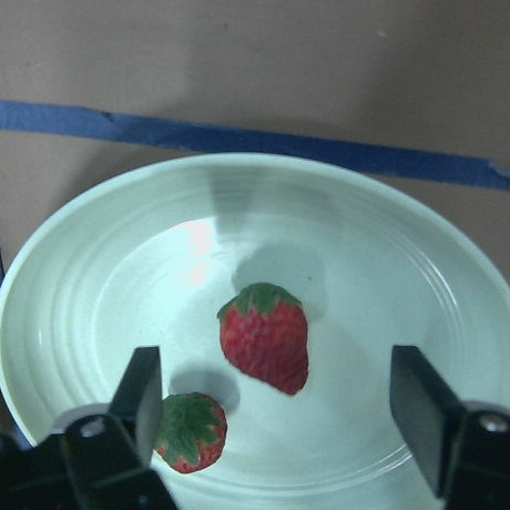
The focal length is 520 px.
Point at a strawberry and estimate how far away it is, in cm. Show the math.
Location: (263, 320)
Edge pixels: (261, 283), (264, 381)
Size in pixels = sqrt((264 - 261)**2 + (381 - 283)**2) = 98 px
Physical size ~ 3.5 cm
Distance from the camera = focal length * physical size / size in pixels = 520 * 3.5 / 98 = 18.6 cm
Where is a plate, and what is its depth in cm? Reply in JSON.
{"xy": [134, 265], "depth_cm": 18.8}
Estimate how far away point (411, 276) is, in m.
0.17
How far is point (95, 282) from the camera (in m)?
0.19
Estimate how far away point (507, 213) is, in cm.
17.1
